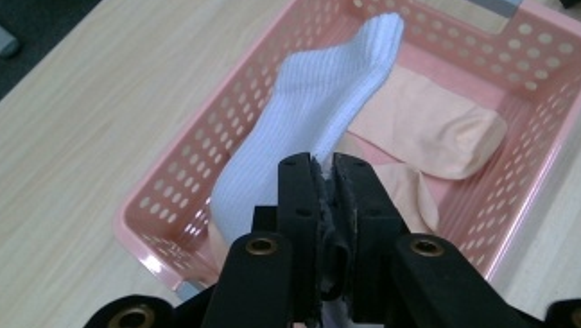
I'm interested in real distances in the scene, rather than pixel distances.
range the point at column 63, row 24 to the point at column 182, row 24:
1075 millimeters.
the point at column 332, row 224-the point at column 182, row 24 closer to camera:
The point at column 332, row 224.
sensor-to-point at column 440, row 17 distance:
321 millimeters.
measured depth of the point at column 390, row 156:
331 millimeters.
the point at column 544, row 2/the point at column 366, row 294 closer to camera:
The point at column 366, row 294.
